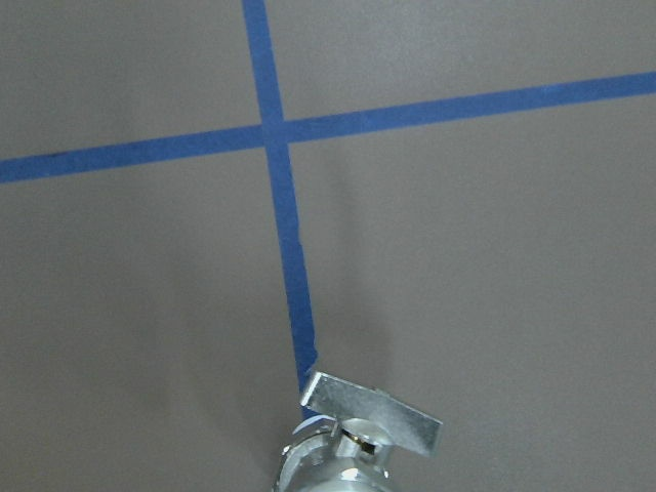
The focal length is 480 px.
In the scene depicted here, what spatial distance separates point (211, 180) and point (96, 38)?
0.086 meters

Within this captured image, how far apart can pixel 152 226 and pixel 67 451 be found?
0.358 feet

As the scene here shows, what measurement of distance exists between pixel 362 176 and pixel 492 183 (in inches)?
2.49

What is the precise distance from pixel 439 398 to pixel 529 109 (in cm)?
14.8

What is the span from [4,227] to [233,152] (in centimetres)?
10.9

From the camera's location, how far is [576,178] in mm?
233

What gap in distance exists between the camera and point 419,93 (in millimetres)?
232

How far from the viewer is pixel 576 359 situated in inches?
9.03

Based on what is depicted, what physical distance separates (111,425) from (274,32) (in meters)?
0.199

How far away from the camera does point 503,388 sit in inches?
8.93

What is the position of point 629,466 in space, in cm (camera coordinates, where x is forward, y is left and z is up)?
(22.9, -14.6, -10.6)

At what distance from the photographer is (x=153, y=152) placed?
0.223m

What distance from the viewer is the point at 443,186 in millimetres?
229

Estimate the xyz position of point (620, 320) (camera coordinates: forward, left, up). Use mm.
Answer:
(232, -143, -35)

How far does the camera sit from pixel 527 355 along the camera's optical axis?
0.749ft

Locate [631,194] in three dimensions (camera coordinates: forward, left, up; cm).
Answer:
(23.4, -15.0, 2.7)

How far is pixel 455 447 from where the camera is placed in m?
0.225

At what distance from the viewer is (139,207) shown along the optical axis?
0.723ft
